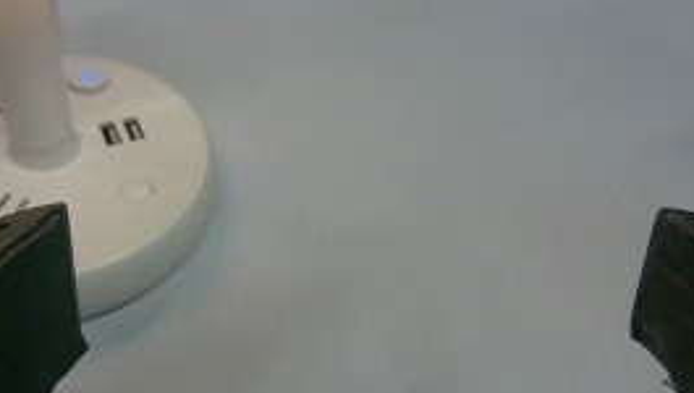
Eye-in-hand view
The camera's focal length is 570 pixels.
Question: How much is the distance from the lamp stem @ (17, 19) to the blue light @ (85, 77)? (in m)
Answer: 0.07

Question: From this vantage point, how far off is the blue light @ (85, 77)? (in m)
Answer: 0.22

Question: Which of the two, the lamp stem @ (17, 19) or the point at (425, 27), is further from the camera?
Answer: point at (425, 27)

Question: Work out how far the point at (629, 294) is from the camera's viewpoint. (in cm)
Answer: 25

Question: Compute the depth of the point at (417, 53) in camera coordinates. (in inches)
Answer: 13

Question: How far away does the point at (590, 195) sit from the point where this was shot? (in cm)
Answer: 28

